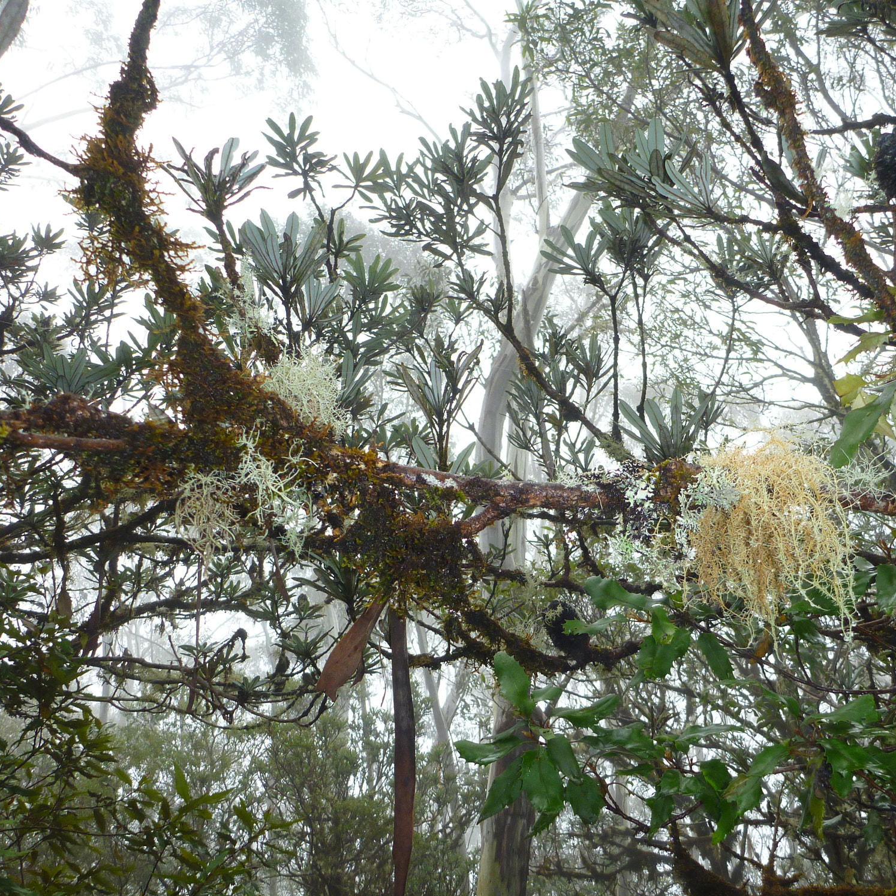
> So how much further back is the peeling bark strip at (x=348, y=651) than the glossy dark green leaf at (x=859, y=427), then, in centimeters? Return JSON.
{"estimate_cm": 21}
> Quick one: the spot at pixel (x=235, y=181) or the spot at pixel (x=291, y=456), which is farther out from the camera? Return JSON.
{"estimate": "spot at pixel (x=235, y=181)"}
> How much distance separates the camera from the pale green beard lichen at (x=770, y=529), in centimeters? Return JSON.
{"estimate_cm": 88}
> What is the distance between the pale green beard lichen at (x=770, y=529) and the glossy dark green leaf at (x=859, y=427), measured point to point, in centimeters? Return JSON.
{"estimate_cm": 17}
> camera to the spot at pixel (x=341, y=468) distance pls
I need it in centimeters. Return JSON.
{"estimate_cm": 90}
